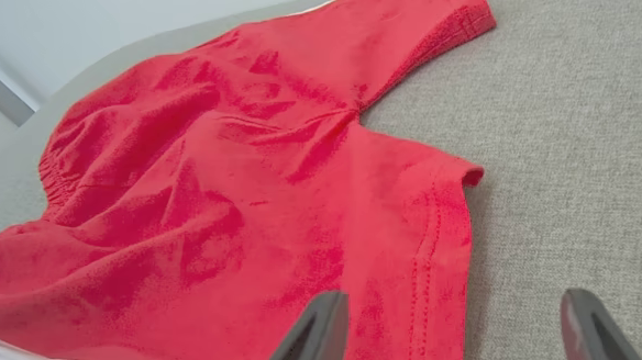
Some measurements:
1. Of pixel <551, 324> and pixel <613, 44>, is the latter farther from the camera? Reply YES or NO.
YES
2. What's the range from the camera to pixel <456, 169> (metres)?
0.199
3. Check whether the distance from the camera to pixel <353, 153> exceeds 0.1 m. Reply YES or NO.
YES
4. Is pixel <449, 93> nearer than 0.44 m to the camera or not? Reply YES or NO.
YES
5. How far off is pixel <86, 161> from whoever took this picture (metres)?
0.370
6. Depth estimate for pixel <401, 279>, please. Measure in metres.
0.183
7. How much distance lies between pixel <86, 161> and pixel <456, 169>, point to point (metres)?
0.251
